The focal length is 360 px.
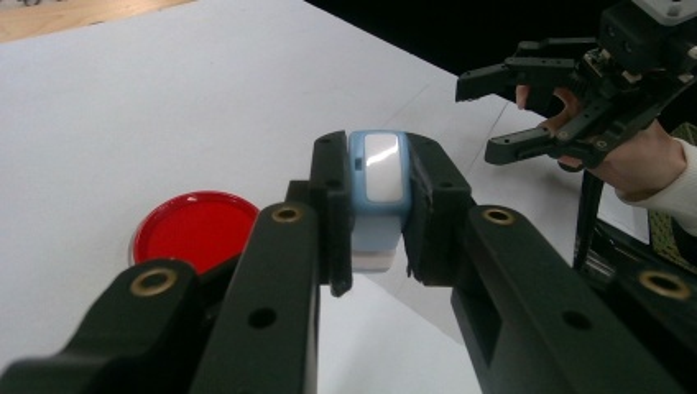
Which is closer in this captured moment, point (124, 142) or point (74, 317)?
point (74, 317)

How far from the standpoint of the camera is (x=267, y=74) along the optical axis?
0.367 meters

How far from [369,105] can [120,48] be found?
0.245 metres

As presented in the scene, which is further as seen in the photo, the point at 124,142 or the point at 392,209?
the point at 124,142

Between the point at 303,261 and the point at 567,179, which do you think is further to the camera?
the point at 567,179

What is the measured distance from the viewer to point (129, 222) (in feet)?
0.722

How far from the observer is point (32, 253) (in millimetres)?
194

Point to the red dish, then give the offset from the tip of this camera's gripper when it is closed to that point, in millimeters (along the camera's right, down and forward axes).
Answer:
(196, 229), offset (-96, 24, 106)

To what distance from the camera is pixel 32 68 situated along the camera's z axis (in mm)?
289

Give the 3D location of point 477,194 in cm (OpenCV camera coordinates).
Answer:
(11.5, -0.3, 31.9)

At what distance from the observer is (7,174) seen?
0.222 metres

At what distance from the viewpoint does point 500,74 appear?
286 mm

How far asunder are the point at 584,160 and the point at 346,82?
0.805 feet

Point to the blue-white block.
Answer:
(375,189)

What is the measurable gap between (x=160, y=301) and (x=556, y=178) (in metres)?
0.398

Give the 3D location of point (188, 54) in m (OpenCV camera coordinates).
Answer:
(-0.161, -0.143, 0.356)

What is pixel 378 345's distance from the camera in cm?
20.6

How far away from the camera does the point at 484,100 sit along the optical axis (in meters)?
0.440

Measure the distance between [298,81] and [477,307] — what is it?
33.9 centimetres
